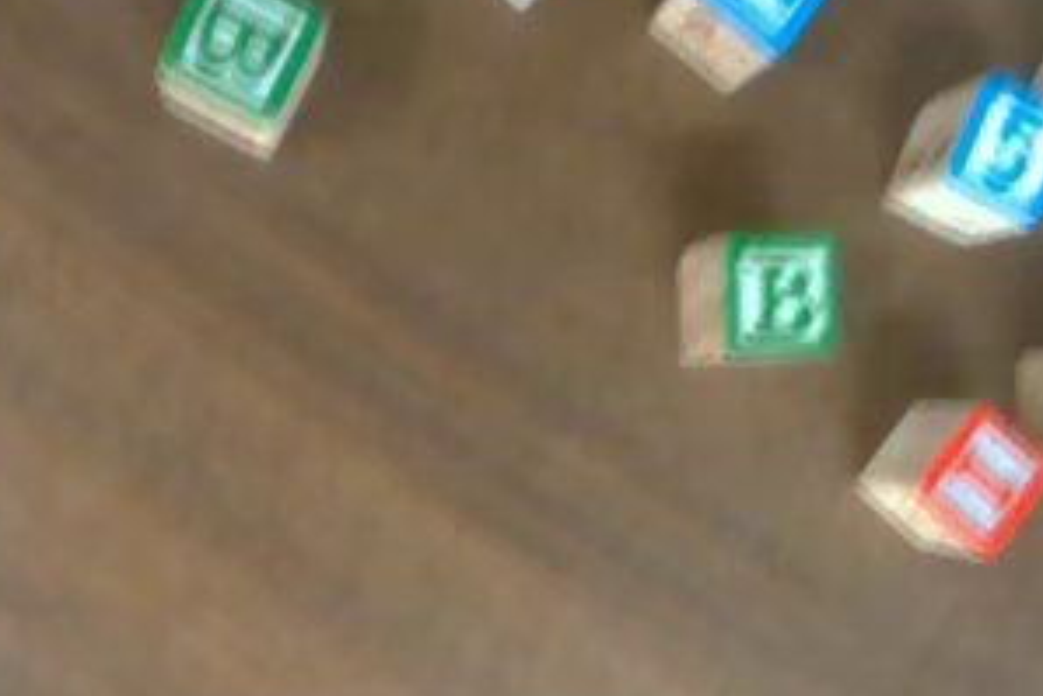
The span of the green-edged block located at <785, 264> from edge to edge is 2.9 cm.
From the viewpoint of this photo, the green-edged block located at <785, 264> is 28.7 cm away.
